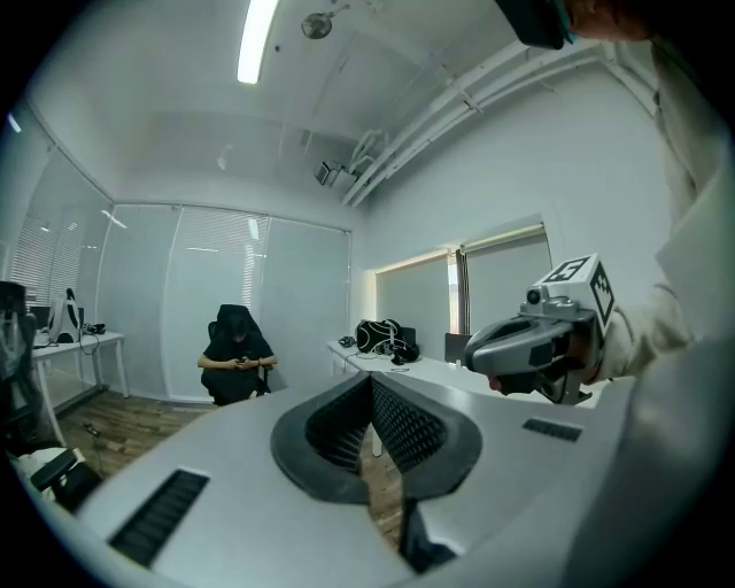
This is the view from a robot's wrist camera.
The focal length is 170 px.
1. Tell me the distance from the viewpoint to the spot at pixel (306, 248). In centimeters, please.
Roughly 221.2 cm.
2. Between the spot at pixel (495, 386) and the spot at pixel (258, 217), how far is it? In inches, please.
It's about 101.0 in.
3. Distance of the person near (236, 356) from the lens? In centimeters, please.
128.2 cm or so.
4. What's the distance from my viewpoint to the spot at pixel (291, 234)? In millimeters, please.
I'd say 2117 mm.
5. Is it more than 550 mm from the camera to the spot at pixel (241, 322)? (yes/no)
yes
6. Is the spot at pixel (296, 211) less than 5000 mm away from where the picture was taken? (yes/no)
yes
